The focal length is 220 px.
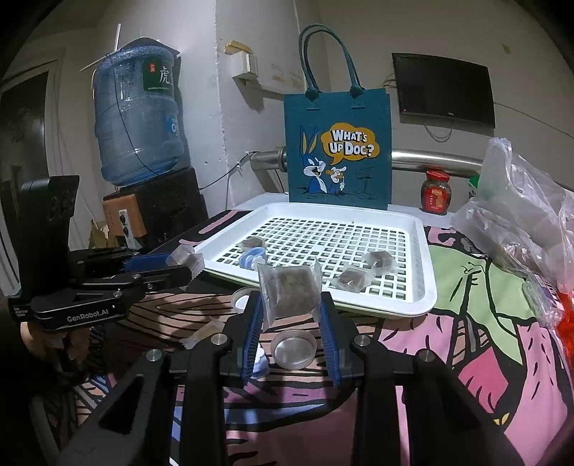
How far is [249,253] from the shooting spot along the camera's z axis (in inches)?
11.64

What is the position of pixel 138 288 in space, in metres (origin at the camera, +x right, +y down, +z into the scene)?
(-0.111, 0.035, 0.134)

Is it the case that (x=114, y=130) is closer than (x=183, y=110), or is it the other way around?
(x=114, y=130)

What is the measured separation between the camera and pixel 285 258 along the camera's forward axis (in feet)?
1.038

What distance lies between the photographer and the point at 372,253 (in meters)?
0.269

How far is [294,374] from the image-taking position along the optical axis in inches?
6.42

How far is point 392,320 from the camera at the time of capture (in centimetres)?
20.2

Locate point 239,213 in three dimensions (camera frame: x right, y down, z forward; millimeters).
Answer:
(-121, -67, 534)

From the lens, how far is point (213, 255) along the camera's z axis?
33.2 cm

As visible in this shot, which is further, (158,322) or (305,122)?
(305,122)

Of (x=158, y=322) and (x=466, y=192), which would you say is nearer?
(x=158, y=322)

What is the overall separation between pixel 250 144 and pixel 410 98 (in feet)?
4.081

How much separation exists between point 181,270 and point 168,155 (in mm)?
475

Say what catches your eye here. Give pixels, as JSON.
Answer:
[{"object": "printed cloth", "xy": [477, 344]}]

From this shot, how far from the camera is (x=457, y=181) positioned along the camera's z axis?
1.228 meters

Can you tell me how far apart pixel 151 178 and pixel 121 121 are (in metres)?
0.182

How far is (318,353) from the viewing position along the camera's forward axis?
181mm

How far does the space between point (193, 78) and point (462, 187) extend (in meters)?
1.749
